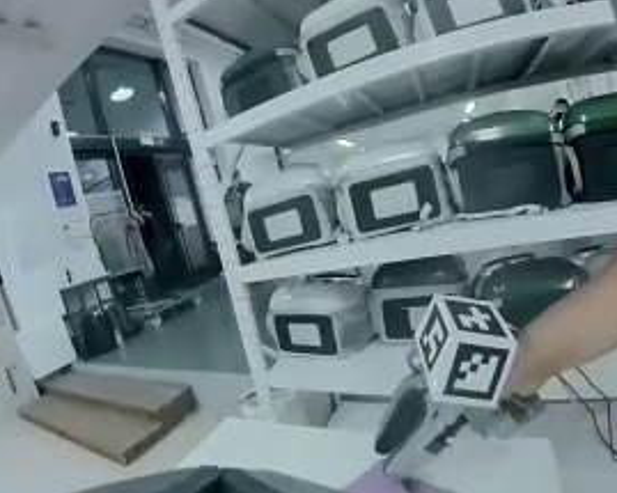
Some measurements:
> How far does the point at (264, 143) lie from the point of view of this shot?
Approx. 130.0cm
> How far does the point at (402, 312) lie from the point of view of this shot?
Approx. 111.6cm
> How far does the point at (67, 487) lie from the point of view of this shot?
Approx. 136.1cm
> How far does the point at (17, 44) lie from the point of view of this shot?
Approx. 163.8cm
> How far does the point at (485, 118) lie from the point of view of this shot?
Approx. 87.6cm
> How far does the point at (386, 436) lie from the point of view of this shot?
Approx. 37.8cm
